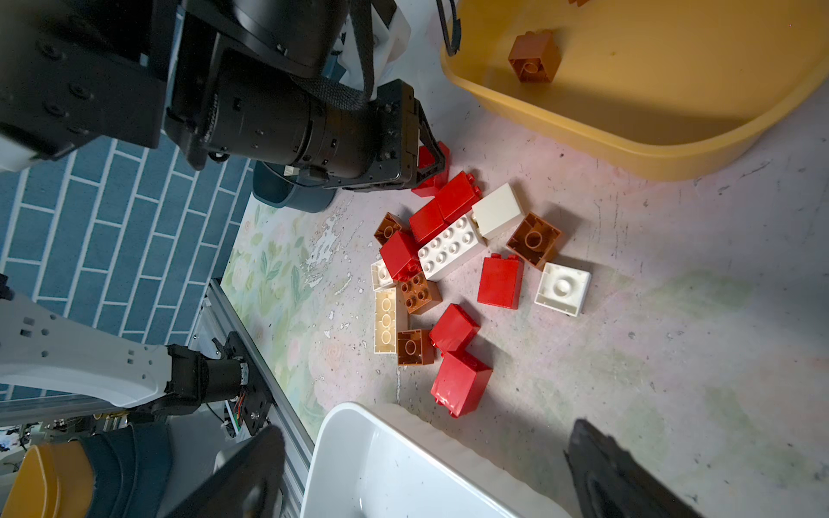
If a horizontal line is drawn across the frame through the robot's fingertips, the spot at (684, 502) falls below it.
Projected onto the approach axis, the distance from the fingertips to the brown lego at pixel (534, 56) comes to 0.228 metres.
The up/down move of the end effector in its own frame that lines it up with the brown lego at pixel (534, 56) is 0.126 metres up.
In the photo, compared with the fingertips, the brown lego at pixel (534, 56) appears higher.
